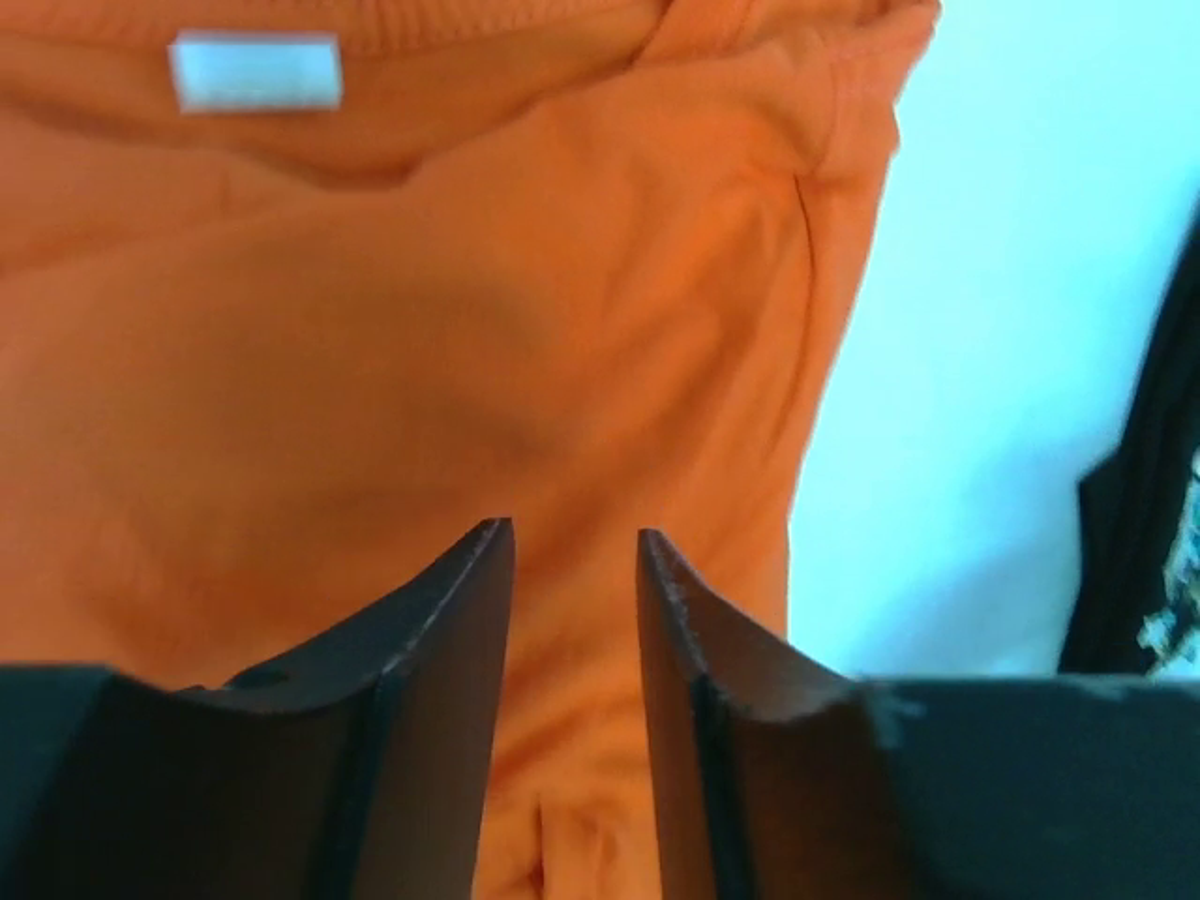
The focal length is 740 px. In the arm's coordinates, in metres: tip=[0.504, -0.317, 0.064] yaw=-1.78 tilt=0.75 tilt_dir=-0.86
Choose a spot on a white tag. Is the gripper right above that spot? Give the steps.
White tag: pixel (254, 72)
Spot straight below the gripper: (508, 491)
Gap right in the image ≈ -0.046 m
Gap up in the image ≈ 0.087 m
Image right, in the arm's axes = (cos(yaw), sin(yaw)) = (cos(-1.78), sin(-1.78)) = (-0.208, -0.978)
Image up, in the arm's axes = (-sin(yaw), cos(yaw)) = (0.978, -0.208)
Move = gap right × image right + gap up × image up = -0.046 × (-0.208, -0.978) + 0.087 × (0.978, -0.208) = (0.095, 0.027) m
Goal = tip + move = (0.504, -0.317) + (0.095, 0.027) = (0.599, -0.290) m
Distance to move = √(0.095² + 0.027²) = 0.099 m
Lined up (within 0.02 m)? 0.099 ≥ 0.02, so no
